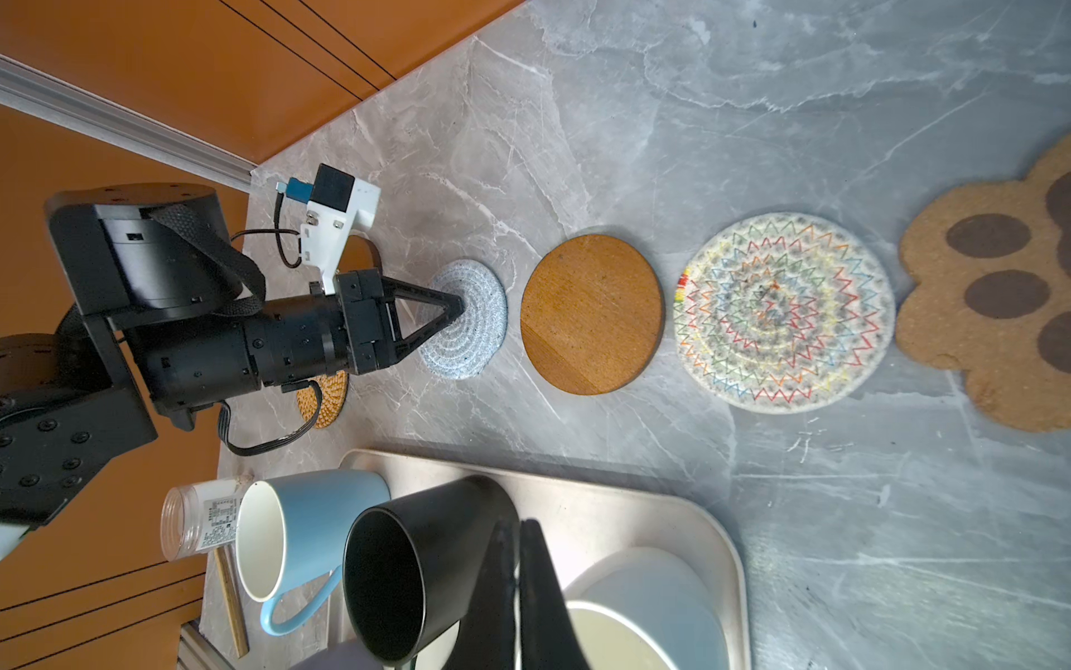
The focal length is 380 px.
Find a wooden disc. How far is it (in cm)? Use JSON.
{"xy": [593, 315], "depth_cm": 26.6}
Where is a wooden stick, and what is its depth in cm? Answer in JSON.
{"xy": [232, 598], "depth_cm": 51.3}
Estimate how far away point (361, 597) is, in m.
0.25
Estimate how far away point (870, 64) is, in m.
0.21
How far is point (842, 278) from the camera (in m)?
0.20
